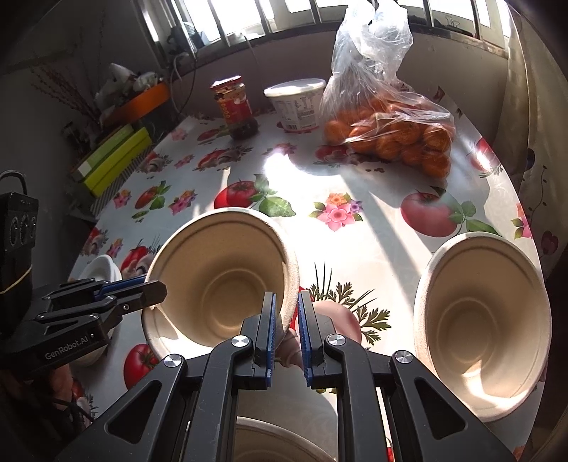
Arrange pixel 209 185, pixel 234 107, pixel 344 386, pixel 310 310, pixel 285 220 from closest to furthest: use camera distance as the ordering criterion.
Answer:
pixel 344 386 < pixel 310 310 < pixel 285 220 < pixel 209 185 < pixel 234 107

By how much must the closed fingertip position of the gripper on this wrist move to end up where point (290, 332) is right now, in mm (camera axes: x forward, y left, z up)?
(35, -4, -37)

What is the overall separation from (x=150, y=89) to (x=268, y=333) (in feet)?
2.698

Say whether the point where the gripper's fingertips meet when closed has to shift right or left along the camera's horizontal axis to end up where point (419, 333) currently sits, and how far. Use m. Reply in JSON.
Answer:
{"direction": "right", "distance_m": 0.071}

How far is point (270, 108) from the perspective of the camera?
1.727 ft

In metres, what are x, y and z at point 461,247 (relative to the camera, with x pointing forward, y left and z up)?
(0.115, -0.124, -0.004)

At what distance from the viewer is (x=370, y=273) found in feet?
0.582

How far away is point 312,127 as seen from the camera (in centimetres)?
37.5

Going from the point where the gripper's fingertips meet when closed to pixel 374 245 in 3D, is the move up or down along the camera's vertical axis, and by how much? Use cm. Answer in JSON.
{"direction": "up", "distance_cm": 3.2}

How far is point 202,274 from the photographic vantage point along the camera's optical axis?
7.32 inches

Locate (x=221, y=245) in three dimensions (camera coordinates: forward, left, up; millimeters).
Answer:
(182, 53, -3)

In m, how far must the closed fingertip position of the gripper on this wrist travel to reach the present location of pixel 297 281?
0.017

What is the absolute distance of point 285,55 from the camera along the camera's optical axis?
0.422 meters

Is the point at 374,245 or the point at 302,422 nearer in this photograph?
the point at 302,422

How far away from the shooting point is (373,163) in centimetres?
26.9

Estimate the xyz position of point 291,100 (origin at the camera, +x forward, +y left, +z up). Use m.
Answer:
(0.323, -0.014, 0.244)

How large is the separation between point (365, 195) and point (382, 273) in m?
0.101

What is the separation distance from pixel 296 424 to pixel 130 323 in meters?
0.218

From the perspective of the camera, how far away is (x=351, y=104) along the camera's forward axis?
0.261m

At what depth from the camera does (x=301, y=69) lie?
444 mm

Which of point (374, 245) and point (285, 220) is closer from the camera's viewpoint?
point (374, 245)

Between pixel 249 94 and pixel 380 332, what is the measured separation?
669 mm

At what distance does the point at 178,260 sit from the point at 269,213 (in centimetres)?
12.1

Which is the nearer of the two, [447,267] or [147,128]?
[447,267]

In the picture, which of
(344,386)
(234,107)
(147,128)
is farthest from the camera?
(147,128)

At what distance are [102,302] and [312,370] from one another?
0.137 m

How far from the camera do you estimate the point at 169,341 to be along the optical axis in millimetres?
138
